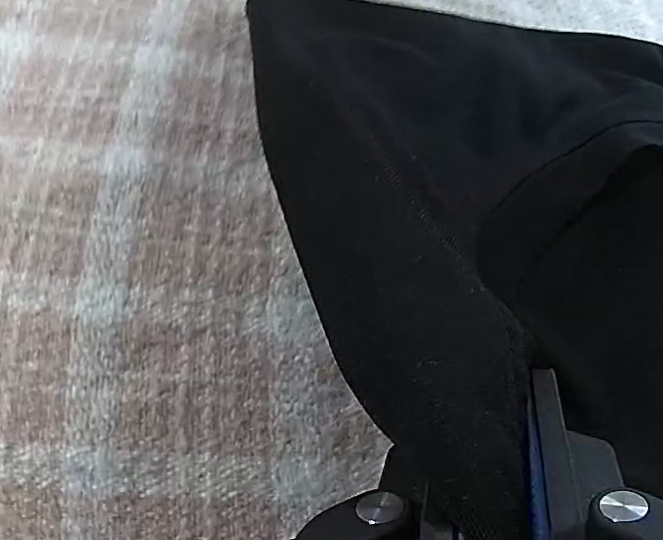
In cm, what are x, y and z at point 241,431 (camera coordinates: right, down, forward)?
(-2.2, 3.7, 13.9)

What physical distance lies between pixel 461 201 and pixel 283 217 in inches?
1.91

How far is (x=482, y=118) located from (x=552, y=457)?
0.392ft

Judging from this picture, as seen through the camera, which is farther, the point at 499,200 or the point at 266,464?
the point at 499,200

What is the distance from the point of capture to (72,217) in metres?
0.148

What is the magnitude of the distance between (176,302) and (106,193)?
3.5cm

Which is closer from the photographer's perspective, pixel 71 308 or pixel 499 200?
pixel 71 308

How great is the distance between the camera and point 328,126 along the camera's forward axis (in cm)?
15.4

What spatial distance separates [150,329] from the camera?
0.142 metres

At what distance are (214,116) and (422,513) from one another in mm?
129

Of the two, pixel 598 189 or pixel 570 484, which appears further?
pixel 598 189

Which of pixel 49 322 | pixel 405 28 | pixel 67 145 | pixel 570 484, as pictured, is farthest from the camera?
pixel 405 28

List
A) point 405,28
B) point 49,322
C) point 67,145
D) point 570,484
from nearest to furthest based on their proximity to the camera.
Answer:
point 570,484 → point 49,322 → point 67,145 → point 405,28

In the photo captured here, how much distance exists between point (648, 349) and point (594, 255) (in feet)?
0.101

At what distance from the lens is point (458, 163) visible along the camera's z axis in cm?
17.0

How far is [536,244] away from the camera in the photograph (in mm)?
159

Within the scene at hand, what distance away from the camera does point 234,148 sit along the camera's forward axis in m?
0.172

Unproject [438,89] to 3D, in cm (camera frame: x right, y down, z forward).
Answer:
(3.1, -5.4, 17.7)

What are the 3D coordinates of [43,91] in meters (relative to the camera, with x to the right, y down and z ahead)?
(-0.086, -0.048, 0.160)

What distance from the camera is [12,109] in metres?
0.155

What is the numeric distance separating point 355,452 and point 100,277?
0.074 m

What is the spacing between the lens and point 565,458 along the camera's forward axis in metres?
0.087

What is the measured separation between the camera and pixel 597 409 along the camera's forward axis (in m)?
0.139
